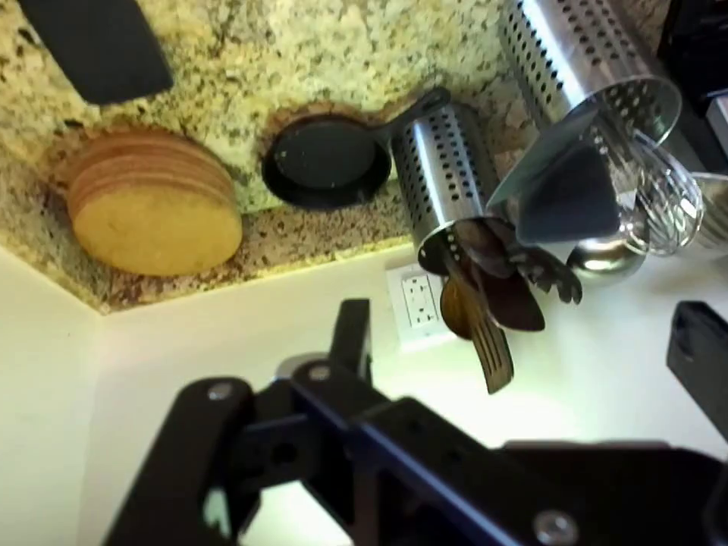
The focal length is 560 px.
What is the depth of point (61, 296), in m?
0.670
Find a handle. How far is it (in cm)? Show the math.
Location: (437, 97)
Edges: (376, 139), (448, 91)
Size in pixels = √((448 - 376)² + (139 - 91)²) = 87 px
Real size ≈ 10.1 cm
Distance = focal length · real size / size in pixels = 560 · 10.1 / 87 = 65.0 cm
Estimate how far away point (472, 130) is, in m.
0.649
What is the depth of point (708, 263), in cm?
65.0
